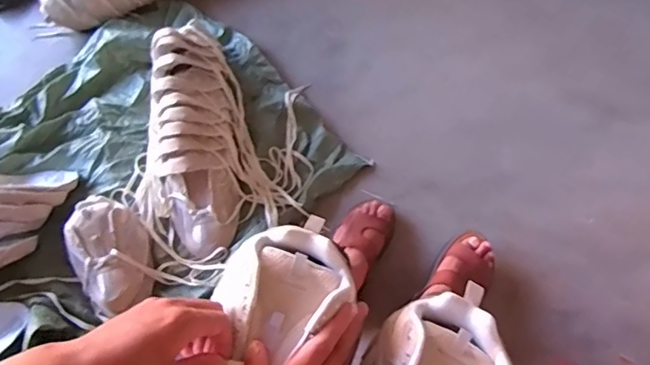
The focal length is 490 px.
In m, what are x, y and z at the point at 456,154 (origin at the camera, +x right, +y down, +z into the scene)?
(0.315, -0.067, 1.162)

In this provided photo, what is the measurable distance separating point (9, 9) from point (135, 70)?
17.97 inches

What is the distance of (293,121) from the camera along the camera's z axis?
1.154 m

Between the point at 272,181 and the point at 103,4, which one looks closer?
the point at 272,181

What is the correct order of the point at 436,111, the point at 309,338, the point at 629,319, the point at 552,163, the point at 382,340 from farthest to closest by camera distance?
the point at 436,111
the point at 552,163
the point at 629,319
the point at 382,340
the point at 309,338

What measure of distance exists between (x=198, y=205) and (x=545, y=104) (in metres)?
0.824

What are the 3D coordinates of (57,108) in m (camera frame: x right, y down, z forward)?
(-0.624, -0.173, 1.145)

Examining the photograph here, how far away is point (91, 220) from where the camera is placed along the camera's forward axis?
0.932m

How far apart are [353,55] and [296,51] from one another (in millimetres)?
156

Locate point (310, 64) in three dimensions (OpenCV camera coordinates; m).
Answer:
(-0.039, -0.318, 1.306)

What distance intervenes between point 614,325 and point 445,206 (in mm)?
402

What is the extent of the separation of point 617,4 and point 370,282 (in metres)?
1.104

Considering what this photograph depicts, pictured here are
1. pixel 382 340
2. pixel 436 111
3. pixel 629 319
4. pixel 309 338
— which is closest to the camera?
pixel 309 338

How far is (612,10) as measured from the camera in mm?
1386

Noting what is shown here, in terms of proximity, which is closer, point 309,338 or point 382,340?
point 309,338

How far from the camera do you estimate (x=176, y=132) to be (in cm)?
93.9

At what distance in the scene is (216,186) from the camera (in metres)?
1.019

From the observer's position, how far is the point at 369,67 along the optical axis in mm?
1300

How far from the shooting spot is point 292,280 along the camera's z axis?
0.475 meters

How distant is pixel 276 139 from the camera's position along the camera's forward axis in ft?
3.687

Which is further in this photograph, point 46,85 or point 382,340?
point 46,85

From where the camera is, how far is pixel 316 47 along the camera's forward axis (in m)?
1.321

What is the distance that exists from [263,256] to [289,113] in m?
0.706
